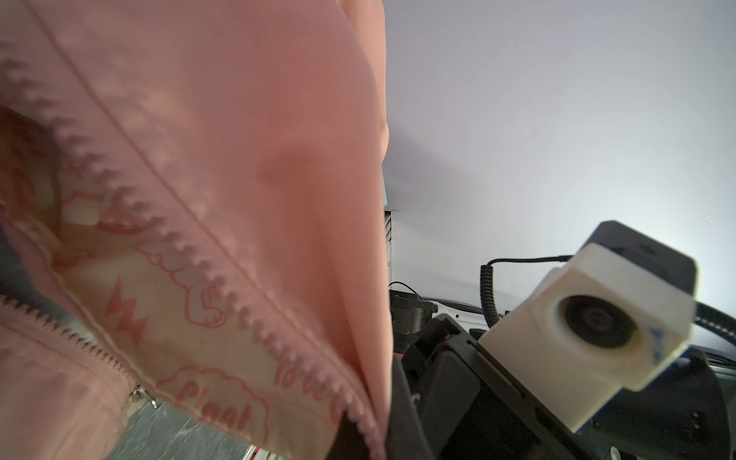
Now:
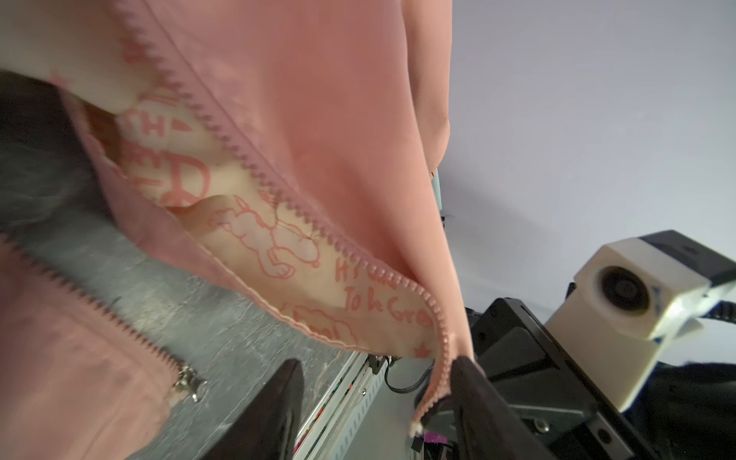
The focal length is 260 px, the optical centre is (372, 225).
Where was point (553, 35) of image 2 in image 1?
[474, 50]
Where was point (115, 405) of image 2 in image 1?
[74, 417]
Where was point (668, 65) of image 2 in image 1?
[559, 81]
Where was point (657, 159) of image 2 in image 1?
[555, 157]
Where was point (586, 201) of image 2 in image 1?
[506, 192]
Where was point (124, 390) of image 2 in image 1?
[82, 402]
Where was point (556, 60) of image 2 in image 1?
[477, 71]
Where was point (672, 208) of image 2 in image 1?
[567, 196]
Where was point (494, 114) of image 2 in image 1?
[429, 117]
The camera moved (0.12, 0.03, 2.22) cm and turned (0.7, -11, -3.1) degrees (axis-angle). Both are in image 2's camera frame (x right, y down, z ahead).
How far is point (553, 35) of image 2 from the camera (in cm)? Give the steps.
In image 1: (474, 50)
Lens distortion: small, but non-square pixels can throw off triangulation
Estimated depth ≈ 45.7 cm
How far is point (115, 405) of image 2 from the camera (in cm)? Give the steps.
In image 1: (74, 417)
Lens distortion: small, but non-square pixels can throw off triangulation
Estimated depth ≈ 10.8 cm
